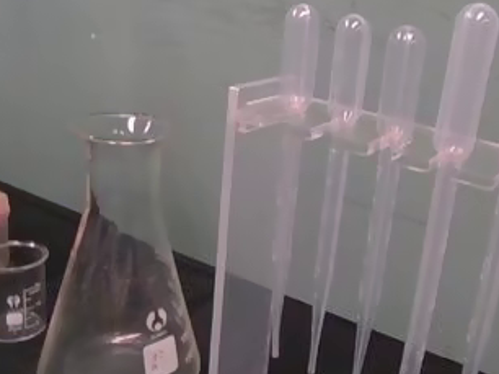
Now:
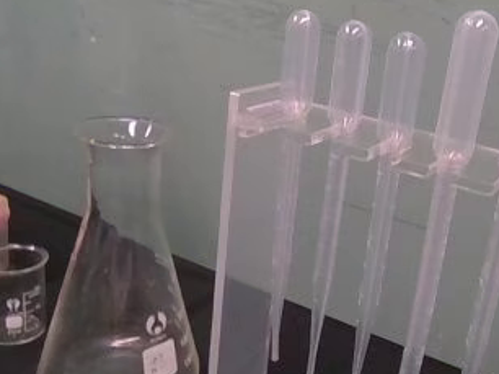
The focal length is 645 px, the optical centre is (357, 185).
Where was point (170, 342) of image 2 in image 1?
[170, 338]
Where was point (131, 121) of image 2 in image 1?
[130, 117]
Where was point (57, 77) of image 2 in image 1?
[57, 74]
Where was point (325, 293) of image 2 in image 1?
[326, 289]
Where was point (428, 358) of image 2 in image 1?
[429, 354]
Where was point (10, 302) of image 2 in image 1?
[11, 299]
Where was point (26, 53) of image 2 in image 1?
[26, 50]
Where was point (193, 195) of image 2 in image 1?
[193, 191]
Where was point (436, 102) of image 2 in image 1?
[436, 97]
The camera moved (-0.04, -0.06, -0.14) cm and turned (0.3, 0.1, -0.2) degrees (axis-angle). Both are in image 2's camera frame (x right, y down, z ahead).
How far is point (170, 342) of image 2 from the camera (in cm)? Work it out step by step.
Match in image 1: (170, 338)
Lens distortion: small
Without the rotation = (170, 338) rotated by (-0.3, -0.1, 0.2) degrees = (168, 341)
Disparity in x = 168 - 170 = -2 px, too small to triangulate
Depth by eye ≈ 33.0 cm
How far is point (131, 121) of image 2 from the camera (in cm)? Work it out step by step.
Match in image 1: (130, 117)
Lens distortion: small
Without the rotation = (130, 117) rotated by (-0.3, -0.1, 0.2) degrees = (129, 120)
Disparity in x = 129 - 131 = -2 px, too small to triangulate
Depth by eye ≈ 32.3 cm
